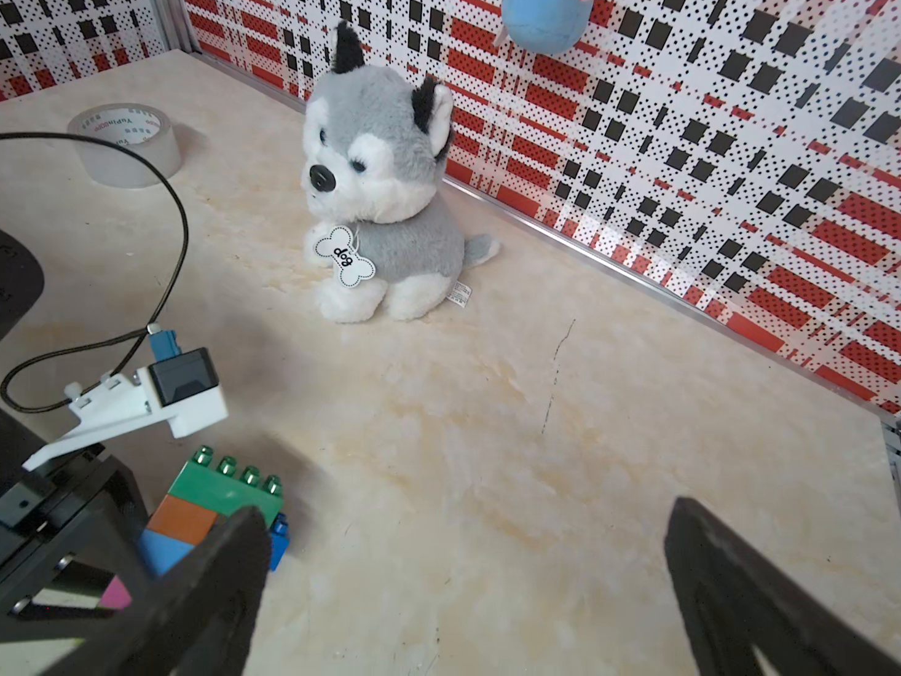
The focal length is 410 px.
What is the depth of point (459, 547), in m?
0.324
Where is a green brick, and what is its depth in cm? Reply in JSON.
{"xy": [219, 493], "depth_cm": 26.4}
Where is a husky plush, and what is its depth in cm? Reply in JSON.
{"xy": [378, 124], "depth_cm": 29.1}
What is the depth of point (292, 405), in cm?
36.5
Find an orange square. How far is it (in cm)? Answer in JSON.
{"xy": [182, 520], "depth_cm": 25.0}
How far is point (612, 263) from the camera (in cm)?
59.4
